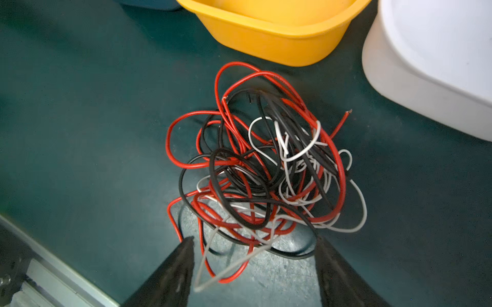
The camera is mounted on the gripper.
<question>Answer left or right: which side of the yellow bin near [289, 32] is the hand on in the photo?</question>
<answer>left</answer>
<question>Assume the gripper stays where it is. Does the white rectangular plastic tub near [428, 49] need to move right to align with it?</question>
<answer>no</answer>
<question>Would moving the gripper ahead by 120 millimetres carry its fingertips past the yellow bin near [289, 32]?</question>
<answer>yes</answer>
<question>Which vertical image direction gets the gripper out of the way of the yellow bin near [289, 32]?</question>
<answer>down</answer>
